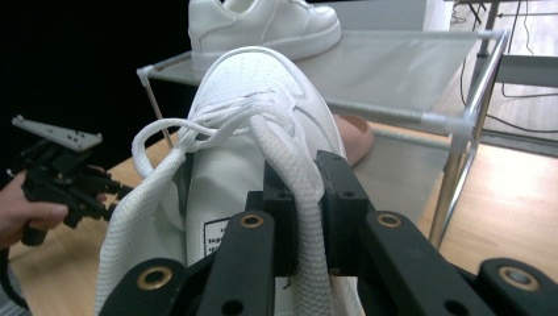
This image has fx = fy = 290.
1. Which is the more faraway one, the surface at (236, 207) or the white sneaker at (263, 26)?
The white sneaker at (263, 26)
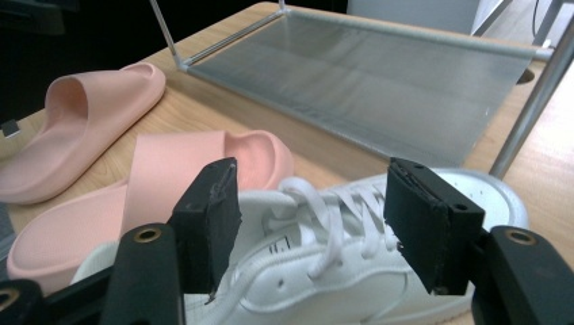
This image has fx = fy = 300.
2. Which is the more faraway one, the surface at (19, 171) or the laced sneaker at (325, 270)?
The surface at (19, 171)
